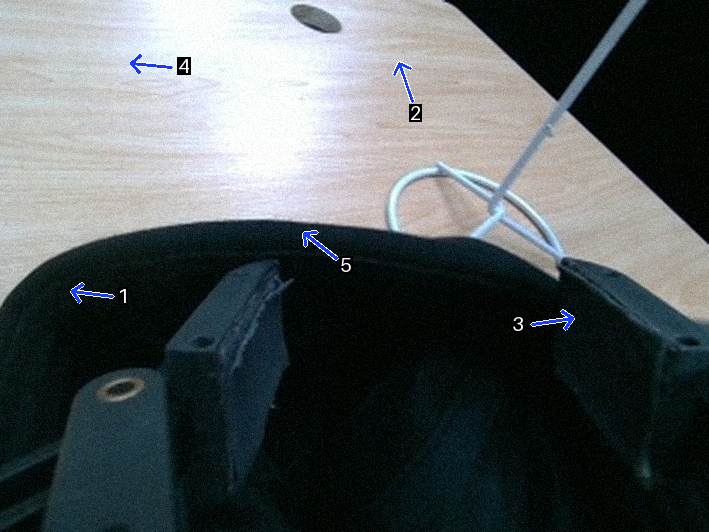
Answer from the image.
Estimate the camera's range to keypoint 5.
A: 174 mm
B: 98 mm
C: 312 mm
B
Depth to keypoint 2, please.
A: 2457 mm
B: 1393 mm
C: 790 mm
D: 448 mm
D
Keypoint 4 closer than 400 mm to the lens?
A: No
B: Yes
B
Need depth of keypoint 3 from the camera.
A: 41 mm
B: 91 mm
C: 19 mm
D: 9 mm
B
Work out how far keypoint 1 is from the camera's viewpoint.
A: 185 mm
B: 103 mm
B
